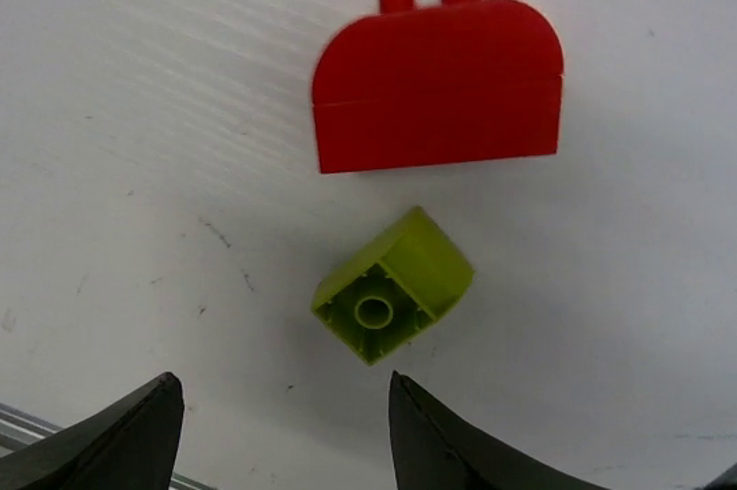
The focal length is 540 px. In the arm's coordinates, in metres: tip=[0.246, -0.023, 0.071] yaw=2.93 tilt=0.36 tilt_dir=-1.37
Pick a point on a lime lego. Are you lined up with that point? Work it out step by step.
Lime lego: at (393, 284)
Spot straight below the gripper: (313, 293)
Offset right in the image: about 0.028 m
Offset up in the image: about 0.006 m
Image right, in the arm's axes = (cos(yaw), sin(yaw)) = (cos(2.93), sin(2.93)) = (-0.978, 0.210)
Image up, in the arm's axes = (-sin(yaw), cos(yaw)) = (-0.210, -0.978)
Move = offset right * image right + offset up * image up = 0.028 * (-0.978, 0.210) + 0.006 * (-0.210, -0.978) = (-0.029, 0.000) m
Goal = tip + move = (0.246, -0.023) + (-0.029, 0.000) = (0.217, -0.023) m
Length of the move = sqrt((-0.029)^2 + 0.000^2) = 0.029 m
Lined up (within 0.02 m)? 0.029 >= 0.02, so no
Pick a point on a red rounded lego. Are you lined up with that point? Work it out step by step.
Red rounded lego: at (440, 86)
Spot straight below the gripper: (313, 293)
Offset right in the image: about 0.034 m
Offset up in the image: about 0.073 m
Image right, in the arm's axes = (cos(yaw), sin(yaw)) = (cos(2.93), sin(2.93)) = (-0.978, 0.210)
Image up, in the arm's axes = (-sin(yaw), cos(yaw)) = (-0.210, -0.978)
Move = offset right * image right + offset up * image up = 0.034 * (-0.978, 0.210) + 0.073 * (-0.210, -0.978) = (-0.049, -0.064) m
Goal = tip + move = (0.246, -0.023) + (-0.049, -0.064) = (0.197, -0.087) m
Length of the move = sqrt((-0.049)^2 + (-0.064)^2) = 0.081 m
Lined up (within 0.02 m)? 0.081 >= 0.02, so no
